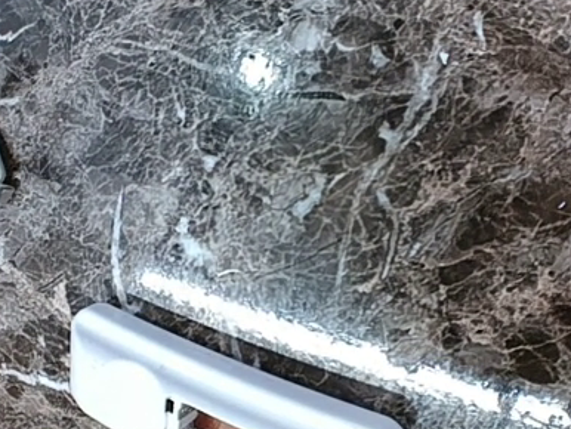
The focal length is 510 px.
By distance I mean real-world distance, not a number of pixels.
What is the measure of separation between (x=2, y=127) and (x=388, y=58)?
184mm

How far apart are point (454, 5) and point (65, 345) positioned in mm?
206

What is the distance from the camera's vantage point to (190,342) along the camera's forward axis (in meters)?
0.170

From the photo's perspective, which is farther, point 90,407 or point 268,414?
point 90,407

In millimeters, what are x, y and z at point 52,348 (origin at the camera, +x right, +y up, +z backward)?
(-110, -62, -215)

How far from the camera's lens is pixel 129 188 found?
184mm

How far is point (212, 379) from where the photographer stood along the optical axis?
156mm

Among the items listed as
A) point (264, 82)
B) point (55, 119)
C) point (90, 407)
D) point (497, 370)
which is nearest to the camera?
point (497, 370)

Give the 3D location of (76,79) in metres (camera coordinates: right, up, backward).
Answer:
(-0.087, 0.055, -0.193)

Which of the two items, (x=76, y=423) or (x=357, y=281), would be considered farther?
(x=76, y=423)

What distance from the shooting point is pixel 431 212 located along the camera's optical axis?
0.458ft

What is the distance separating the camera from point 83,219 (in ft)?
0.646

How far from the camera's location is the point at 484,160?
132 millimetres

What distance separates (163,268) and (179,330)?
0.077 feet

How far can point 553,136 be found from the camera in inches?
4.84

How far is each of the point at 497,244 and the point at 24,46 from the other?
215 millimetres

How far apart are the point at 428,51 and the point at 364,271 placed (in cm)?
6.7

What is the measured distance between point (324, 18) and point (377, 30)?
1.7 centimetres

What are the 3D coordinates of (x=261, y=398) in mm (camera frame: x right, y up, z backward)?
(-8, -56, -149)

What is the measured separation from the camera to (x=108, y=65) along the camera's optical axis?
0.606 ft

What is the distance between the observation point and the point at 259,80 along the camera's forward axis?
0.158 m

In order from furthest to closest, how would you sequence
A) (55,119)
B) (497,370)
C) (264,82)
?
(55,119)
(264,82)
(497,370)

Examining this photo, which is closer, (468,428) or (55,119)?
(468,428)
